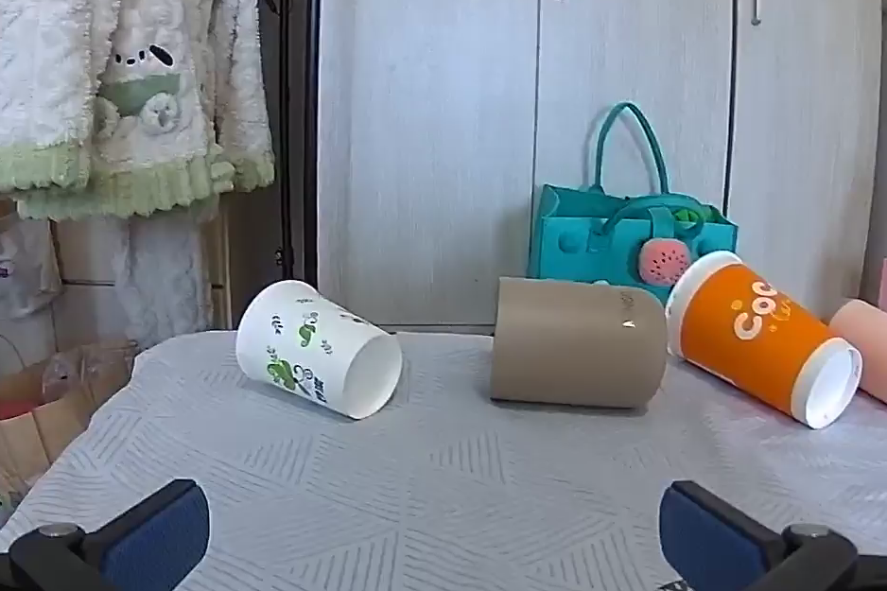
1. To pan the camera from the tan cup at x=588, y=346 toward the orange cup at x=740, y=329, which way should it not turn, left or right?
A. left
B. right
A
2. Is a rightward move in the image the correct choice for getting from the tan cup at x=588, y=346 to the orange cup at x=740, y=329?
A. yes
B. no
A
